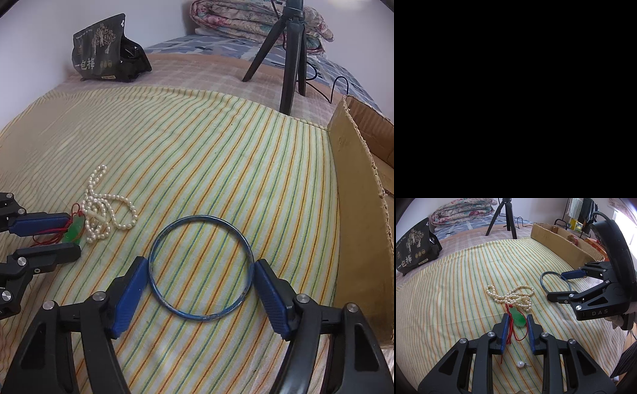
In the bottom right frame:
[request] How much more distant from the viewpoint is the point at (564,281) than the point at (463,331) in mm?
[reply] approximately 79 millimetres
[request] Checking: how far is the point at (450,243) from my camera right now in mm?
[reply] approximately 254 millimetres
[request] Could you estimate how far the point at (452,302) is from the camera in mm?
[reply] approximately 123 millimetres
[request] how much deeper in the frame is the point at (562,230) than the point at (576,242)
I need it in mm.
[reply] approximately 47 millimetres
[request] Estimate the distance from the camera to the point at (459,337). I need it in mm.
[reply] approximately 96 millimetres
[request] Say how far the point at (450,243) is from the point at (452,302). I need it in mm.
[reply] approximately 288 millimetres
